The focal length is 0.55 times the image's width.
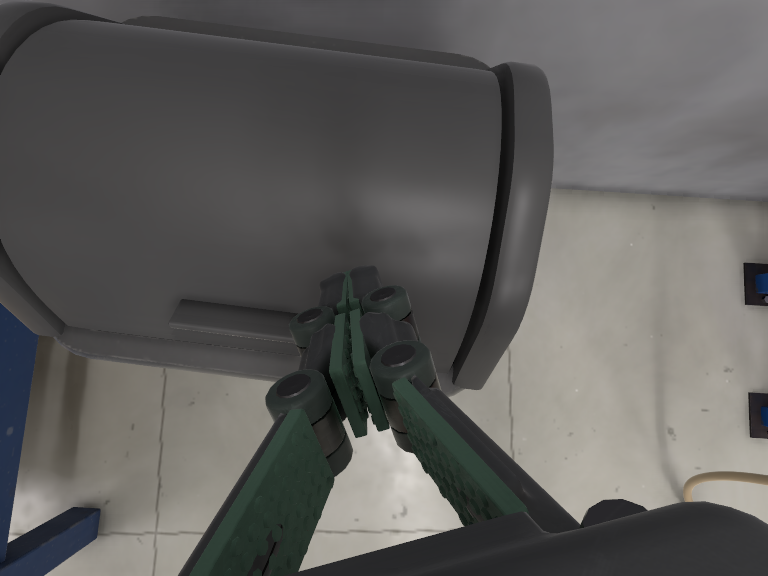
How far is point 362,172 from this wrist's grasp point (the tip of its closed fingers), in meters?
0.084

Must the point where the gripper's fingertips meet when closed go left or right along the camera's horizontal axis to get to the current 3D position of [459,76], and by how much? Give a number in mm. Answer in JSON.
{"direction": "right", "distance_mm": 54}

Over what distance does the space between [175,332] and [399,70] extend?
21.5cm

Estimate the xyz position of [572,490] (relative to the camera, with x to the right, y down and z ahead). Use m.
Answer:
(0.292, 0.314, 0.673)

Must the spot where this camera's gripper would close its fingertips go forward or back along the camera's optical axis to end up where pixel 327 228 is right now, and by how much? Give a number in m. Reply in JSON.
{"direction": "forward", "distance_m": 0.053}

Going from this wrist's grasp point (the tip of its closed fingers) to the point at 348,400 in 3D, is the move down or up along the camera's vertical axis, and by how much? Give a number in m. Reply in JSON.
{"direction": "down", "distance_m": 0.020}

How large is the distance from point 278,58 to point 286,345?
0.562 ft

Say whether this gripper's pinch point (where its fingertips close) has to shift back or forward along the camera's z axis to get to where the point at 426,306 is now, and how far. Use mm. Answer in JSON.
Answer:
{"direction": "forward", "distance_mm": 71}

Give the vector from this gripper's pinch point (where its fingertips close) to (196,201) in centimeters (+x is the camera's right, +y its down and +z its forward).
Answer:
(-8.5, -5.4, 5.2)

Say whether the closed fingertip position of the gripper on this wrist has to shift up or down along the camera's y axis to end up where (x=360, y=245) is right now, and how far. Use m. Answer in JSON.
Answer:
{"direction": "up", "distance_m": 0.032}

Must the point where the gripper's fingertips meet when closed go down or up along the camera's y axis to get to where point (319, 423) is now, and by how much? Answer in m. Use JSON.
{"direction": "down", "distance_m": 0.023}

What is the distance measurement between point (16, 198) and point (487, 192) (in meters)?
0.242

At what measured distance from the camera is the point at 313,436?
0.344 ft

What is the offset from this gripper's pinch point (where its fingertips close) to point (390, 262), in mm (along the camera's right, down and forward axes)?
(14, -23, 58)

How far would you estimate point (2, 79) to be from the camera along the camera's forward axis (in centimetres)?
22.3

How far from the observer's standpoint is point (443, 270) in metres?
0.228

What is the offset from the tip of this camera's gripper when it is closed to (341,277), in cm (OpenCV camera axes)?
(-0.6, -1.4, 0.4)

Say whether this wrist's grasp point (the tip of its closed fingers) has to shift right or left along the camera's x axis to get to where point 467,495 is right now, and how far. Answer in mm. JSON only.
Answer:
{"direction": "right", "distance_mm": 26}

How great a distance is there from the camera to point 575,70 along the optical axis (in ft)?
1.373

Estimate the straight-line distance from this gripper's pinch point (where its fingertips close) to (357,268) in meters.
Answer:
0.019
